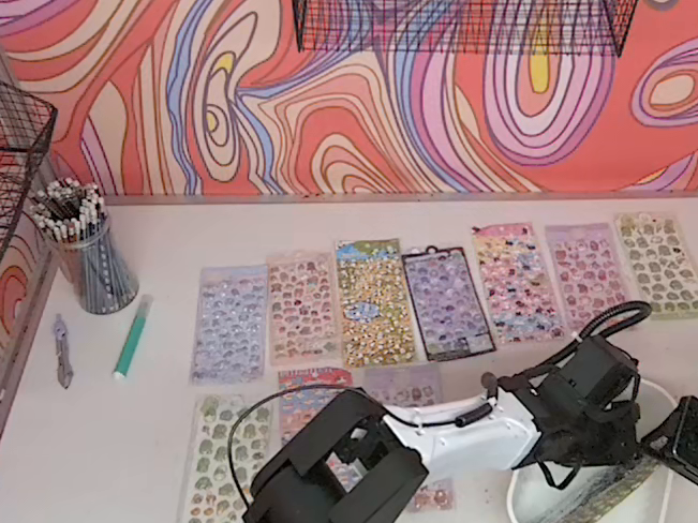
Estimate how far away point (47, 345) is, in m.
1.06
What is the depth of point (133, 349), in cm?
104.7
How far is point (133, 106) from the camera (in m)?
1.14
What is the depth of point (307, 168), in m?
1.22
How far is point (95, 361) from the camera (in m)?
1.04
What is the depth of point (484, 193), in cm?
126.8
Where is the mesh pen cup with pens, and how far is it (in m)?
(73, 219), 0.956 m
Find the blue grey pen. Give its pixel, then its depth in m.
(60, 331), 1.054 m
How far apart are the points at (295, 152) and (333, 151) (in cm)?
5.9
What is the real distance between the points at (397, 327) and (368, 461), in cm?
46.4
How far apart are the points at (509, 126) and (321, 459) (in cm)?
71.8
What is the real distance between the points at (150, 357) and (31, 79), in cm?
42.1
